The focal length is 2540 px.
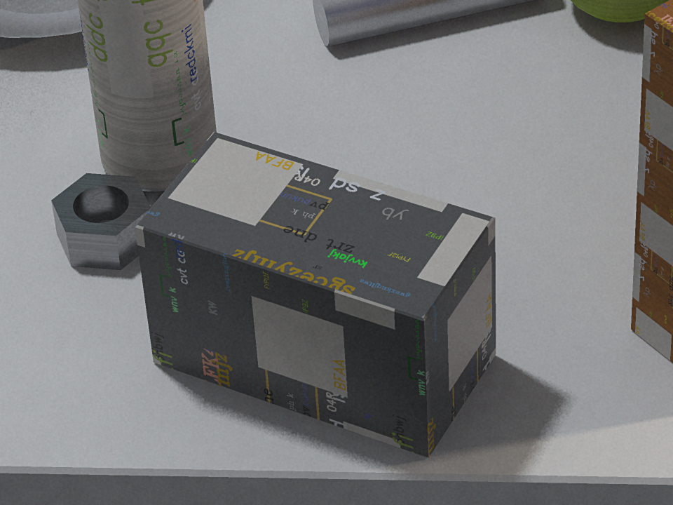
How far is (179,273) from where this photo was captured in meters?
1.008

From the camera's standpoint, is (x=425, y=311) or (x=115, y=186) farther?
(x=115, y=186)

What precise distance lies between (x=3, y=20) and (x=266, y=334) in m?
0.282

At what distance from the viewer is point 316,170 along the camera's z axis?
3.350ft

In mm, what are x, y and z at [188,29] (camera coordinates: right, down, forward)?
(-63, -95, 1079)

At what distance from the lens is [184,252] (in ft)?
3.275

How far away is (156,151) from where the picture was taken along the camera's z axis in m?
1.112

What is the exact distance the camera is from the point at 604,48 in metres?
1.194

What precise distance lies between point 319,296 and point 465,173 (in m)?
0.177

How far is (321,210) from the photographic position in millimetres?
1003

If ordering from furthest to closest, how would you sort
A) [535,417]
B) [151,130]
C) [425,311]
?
[151,130] → [535,417] → [425,311]

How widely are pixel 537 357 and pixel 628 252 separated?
2.94 inches

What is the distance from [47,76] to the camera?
1.198m

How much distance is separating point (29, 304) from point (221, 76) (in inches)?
6.63

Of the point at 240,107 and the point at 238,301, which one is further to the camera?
the point at 240,107

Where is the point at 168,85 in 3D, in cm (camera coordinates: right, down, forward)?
(-7.2, -7.1, 109.0)

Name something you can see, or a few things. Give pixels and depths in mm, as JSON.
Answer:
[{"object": "box", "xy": [320, 291], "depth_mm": 974}]

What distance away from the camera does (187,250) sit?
99.6cm
